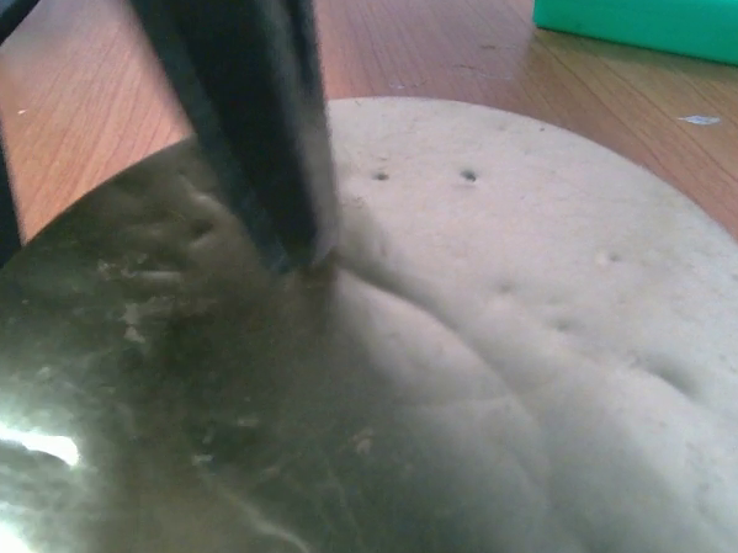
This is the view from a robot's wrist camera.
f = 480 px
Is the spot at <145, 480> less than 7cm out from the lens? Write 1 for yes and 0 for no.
1

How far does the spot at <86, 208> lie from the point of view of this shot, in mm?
Maybe 61mm.

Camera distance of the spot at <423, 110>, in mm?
I'd estimate 69mm.

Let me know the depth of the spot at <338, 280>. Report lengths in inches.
Around 2.0in.

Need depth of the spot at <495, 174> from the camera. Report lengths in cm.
About 6.0cm from the camera.

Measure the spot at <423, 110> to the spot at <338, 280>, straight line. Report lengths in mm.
Straight line: 32mm.

